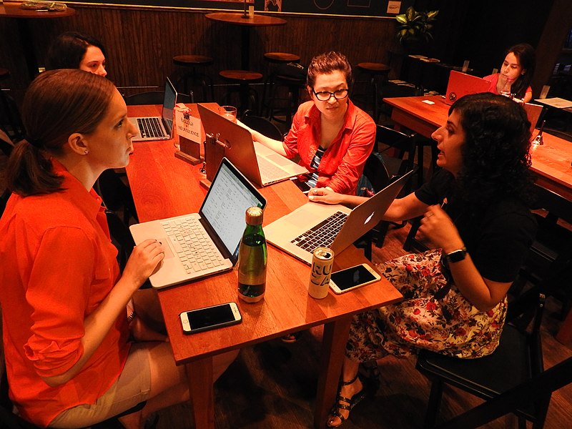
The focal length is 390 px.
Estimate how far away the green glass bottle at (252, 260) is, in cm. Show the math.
Edge pixels: (253, 206), (253, 302)
Actual size parallel to the image plane ≈ 26.4 cm
Size in pixels = 302 - 206 = 96 px
Depth = focal length * actual size / size in pixels = 390 * 26.4 / 96 = 107.2 cm
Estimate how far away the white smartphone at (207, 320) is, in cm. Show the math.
Edge pixels: (181, 324), (240, 312)
Actual size parallel to the image plane ≈ 16.2 cm
Size in pixels = sqrt((240 - 181)^2 + (324 - 312)^2) = 60 px
Depth = focal length * actual size / size in pixels = 390 * 16.2 / 60 = 105.3 cm
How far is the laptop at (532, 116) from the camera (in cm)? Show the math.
Edge pixels: (532, 103), (532, 132)
Actual size parallel to the image plane ≈ 18.6 cm
Size in pixels = 132 - 103 = 29 px
Depth = focal length * actual size / size in pixels = 390 * 18.6 / 29 = 250.1 cm
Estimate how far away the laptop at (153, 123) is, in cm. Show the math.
Edge pixels: (166, 77), (158, 140)
Actual size parallel to the image plane ≈ 38.4 cm
Size in pixels = sqrt((166 - 158)^2 + (140 - 77)^2) = 64 px
Depth = focal length * actual size / size in pixels = 390 * 38.4 / 64 = 234.0 cm
